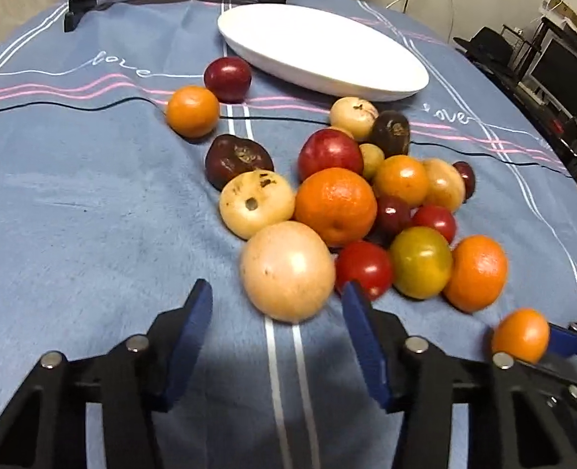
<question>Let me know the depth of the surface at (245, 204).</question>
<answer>The camera is separated from the surface at (245, 204) by 14.9 cm.</answer>
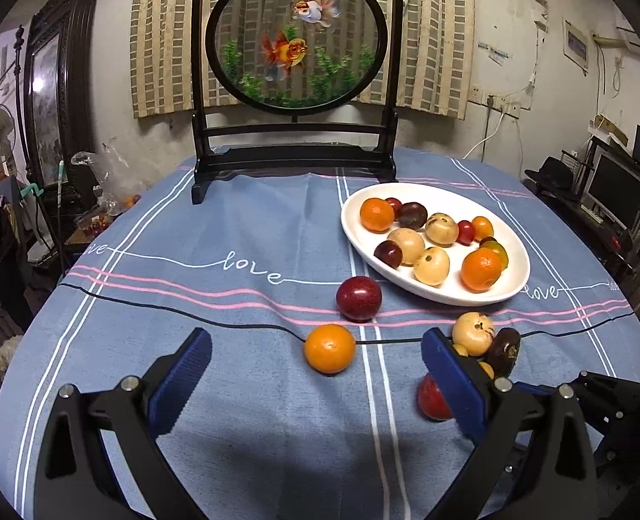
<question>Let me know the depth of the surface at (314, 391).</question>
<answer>The camera is separated from the surface at (314, 391) by 17.0 cm.</answer>
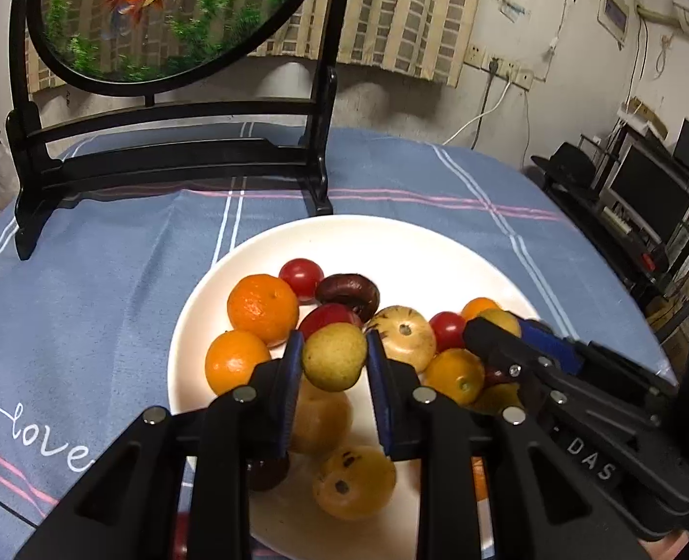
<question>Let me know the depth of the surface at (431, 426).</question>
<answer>The camera is separated from the surface at (431, 426) by 6.8 cm.</answer>
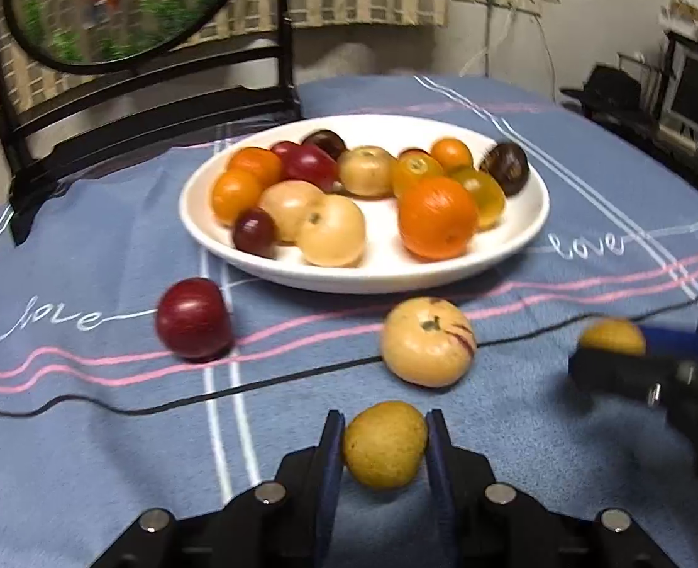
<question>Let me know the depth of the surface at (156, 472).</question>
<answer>The camera is separated from the surface at (156, 472) by 13.4 cm.</answer>
